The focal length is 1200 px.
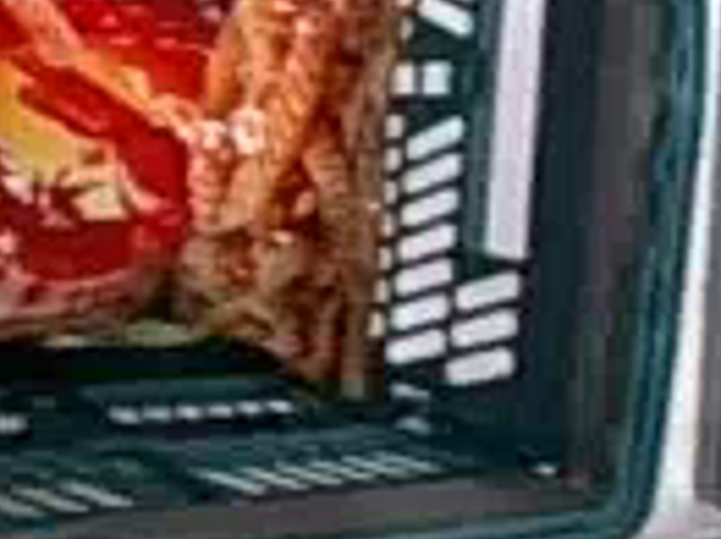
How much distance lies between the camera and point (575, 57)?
0.896ft

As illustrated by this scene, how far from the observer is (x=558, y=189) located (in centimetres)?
28.2

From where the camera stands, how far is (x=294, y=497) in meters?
0.28

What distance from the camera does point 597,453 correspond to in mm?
273

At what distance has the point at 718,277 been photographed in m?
1.59

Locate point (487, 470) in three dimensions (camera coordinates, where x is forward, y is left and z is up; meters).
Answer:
(0.292, -0.030, -0.048)

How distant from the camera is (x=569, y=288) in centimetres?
27.8

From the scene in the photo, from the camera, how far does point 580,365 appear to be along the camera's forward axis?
0.28 m

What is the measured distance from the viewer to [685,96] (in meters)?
0.26

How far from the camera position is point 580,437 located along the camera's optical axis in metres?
0.28
